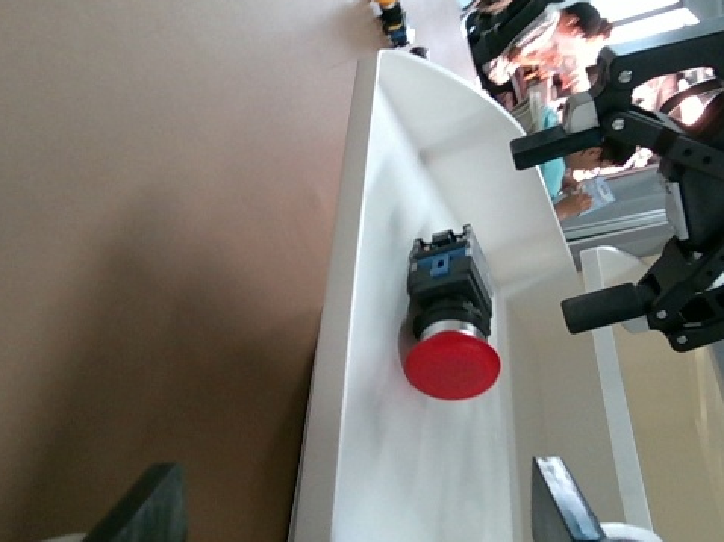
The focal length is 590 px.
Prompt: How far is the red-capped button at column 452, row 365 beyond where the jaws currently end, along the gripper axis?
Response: 0.070 m from the fingertips.

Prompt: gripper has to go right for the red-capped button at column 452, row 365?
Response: Yes.

